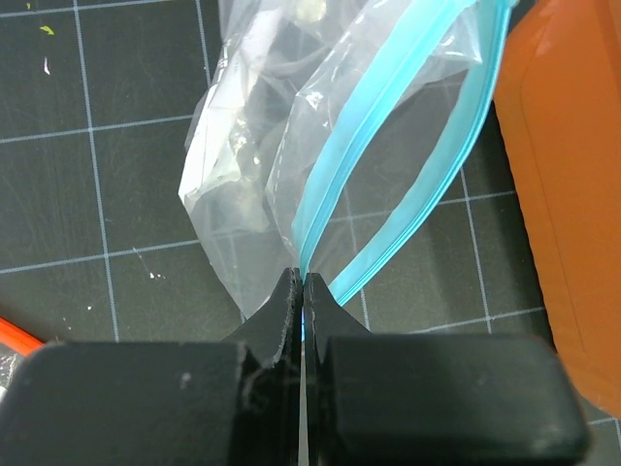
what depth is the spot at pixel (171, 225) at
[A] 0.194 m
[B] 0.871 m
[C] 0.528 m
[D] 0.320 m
D
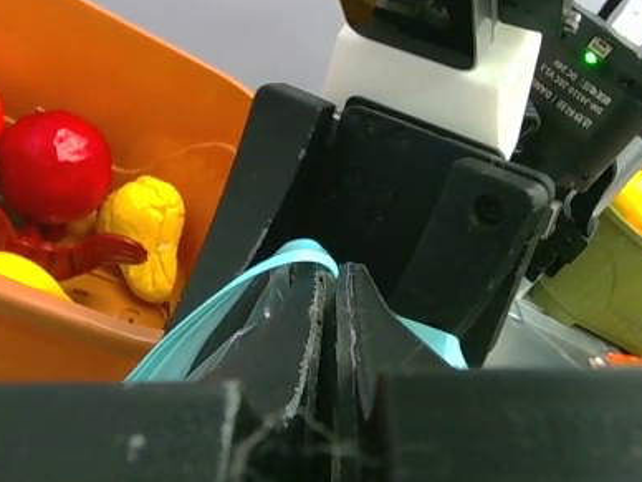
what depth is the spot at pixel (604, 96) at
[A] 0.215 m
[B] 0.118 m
A
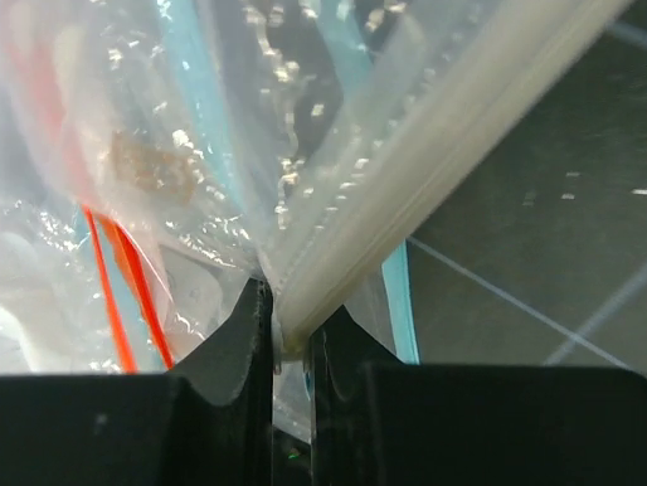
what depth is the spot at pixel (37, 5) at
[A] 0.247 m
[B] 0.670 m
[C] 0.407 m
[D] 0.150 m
A
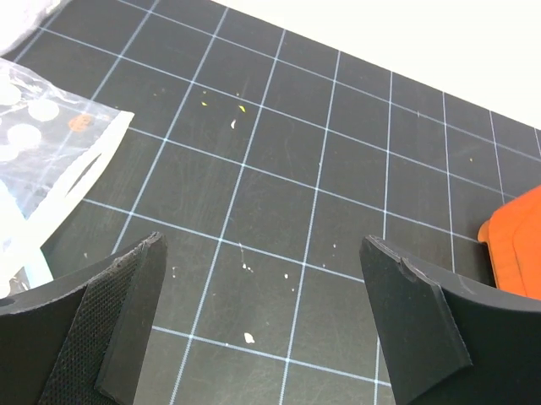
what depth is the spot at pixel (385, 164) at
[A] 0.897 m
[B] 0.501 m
B
